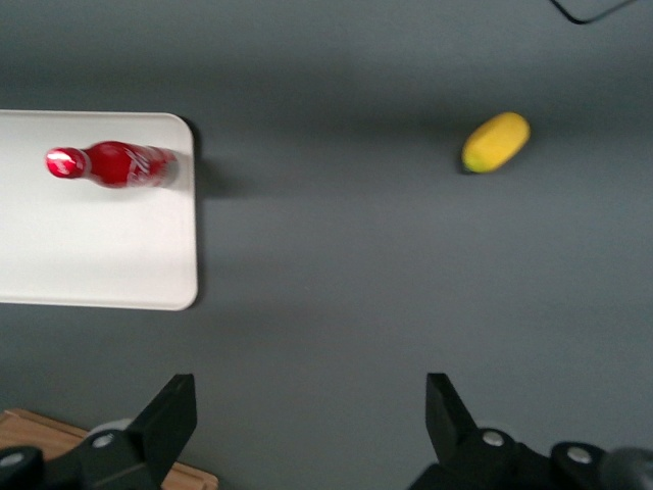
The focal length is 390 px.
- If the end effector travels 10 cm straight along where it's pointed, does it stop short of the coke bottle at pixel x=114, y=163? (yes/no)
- Yes.
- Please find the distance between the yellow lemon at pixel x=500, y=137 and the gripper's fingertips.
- 16.1 in.
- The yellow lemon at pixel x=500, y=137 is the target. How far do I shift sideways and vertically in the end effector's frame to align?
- Right by 8.1 in; up by 5.5 in.
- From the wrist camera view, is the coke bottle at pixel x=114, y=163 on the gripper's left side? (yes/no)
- Yes.
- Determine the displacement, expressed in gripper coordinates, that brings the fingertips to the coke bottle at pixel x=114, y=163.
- Left by 8.4 in; up by 4.1 in; forward by 10.2 in.
